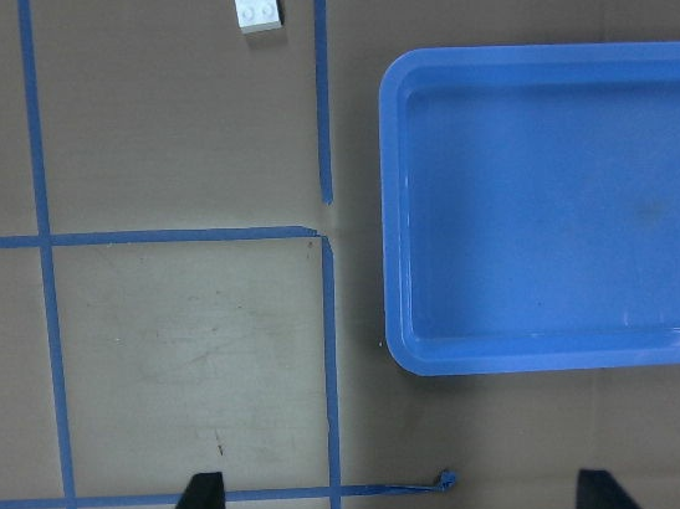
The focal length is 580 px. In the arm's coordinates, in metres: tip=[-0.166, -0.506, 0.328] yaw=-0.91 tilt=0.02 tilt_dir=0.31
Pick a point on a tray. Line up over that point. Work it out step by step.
Tray: at (569, 181)
Going straight down, the gripper lands at: (373, 300)
Error right in the picture ≈ 0.168 m
Error up in the picture ≈ 0.099 m
Picture right, in the arm's axes = (cos(yaw), sin(yaw)) = (cos(-0.91), sin(-0.91)) = (0.614, -0.790)
Picture up, in the arm's axes = (-sin(yaw), cos(yaw)) = (0.790, 0.614)
Move = error right × picture right + error up × picture up = 0.168 × (0.614, -0.790) + 0.099 × (0.790, 0.614) = (0.181, -0.072) m
Target = tip + move = (-0.166, -0.506) + (0.181, -0.072) = (0.015, -0.578) m
Distance to move = √(0.181² + (-0.072)²) = 0.195 m
Lined up before the move (within 0.02 m)? 0.195 ≥ 0.02, so no
